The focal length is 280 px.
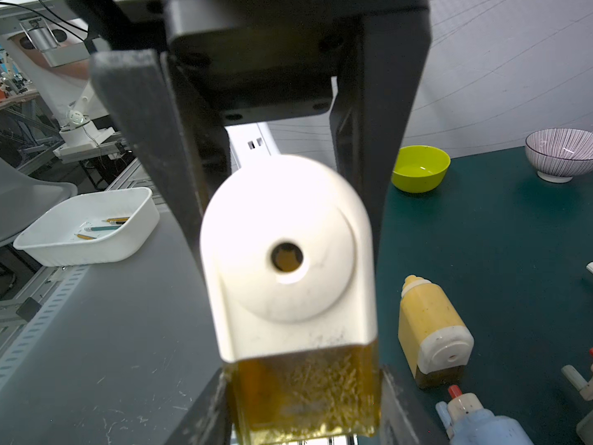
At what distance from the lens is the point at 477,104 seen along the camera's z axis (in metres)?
0.554

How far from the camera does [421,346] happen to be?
0.824 feet

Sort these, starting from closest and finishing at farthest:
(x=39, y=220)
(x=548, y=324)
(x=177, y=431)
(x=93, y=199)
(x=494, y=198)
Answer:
(x=177, y=431)
(x=548, y=324)
(x=494, y=198)
(x=39, y=220)
(x=93, y=199)

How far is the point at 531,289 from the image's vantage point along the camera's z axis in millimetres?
351

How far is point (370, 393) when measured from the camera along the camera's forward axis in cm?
7.7

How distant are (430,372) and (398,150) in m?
0.261

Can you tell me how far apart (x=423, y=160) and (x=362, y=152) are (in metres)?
0.549

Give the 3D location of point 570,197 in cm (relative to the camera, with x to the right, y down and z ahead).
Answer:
(46.4, -3.8, 45.9)

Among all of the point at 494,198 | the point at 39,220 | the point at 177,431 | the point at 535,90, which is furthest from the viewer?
the point at 39,220

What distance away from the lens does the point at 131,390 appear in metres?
0.345

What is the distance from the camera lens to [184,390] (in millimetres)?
332

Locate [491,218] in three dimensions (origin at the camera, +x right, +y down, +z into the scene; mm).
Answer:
(325, -5, 454)

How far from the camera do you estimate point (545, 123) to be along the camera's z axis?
1.875 ft

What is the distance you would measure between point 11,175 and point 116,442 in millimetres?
1091

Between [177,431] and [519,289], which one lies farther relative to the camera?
[519,289]

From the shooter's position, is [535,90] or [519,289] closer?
[519,289]

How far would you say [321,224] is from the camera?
0.065 metres

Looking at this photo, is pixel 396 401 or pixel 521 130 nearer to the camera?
pixel 396 401

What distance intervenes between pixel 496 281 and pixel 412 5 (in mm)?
403

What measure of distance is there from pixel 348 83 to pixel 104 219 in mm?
754

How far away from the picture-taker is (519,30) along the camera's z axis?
48.6 cm

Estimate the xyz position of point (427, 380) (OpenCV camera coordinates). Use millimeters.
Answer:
(132, 149, 276)

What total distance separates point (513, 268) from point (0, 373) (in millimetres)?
732
